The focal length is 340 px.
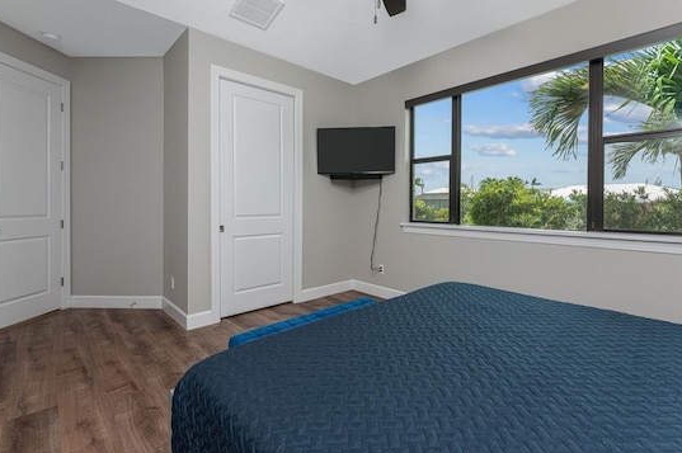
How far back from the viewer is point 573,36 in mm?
2421

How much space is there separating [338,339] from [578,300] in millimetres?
2201

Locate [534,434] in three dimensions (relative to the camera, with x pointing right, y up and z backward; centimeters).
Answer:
(39, -42, -69)

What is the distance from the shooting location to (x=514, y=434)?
27.2 inches

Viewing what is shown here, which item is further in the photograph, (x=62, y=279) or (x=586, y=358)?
(x=62, y=279)

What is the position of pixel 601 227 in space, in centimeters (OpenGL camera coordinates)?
(191, -1, -243)

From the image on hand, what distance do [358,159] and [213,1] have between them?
193cm

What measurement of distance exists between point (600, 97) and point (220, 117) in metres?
3.11

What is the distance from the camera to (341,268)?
4.19 metres

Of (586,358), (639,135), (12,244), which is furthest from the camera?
(12,244)

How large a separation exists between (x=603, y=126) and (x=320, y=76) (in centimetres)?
278

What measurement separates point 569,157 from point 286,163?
2.62 meters

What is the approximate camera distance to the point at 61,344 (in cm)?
270

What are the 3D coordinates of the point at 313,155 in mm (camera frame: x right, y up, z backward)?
(-317, 824, -3841)

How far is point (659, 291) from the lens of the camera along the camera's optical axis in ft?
7.00

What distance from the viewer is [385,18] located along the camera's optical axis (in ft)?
9.54

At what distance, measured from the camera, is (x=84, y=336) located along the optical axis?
2.84m

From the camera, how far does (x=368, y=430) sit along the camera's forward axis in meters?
0.71

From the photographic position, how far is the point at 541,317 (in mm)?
1348

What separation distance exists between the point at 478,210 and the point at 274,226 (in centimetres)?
206

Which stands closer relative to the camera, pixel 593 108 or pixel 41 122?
pixel 593 108

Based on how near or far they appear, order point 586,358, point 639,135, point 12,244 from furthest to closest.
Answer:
point 12,244 > point 639,135 > point 586,358

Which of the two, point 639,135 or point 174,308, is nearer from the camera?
point 639,135
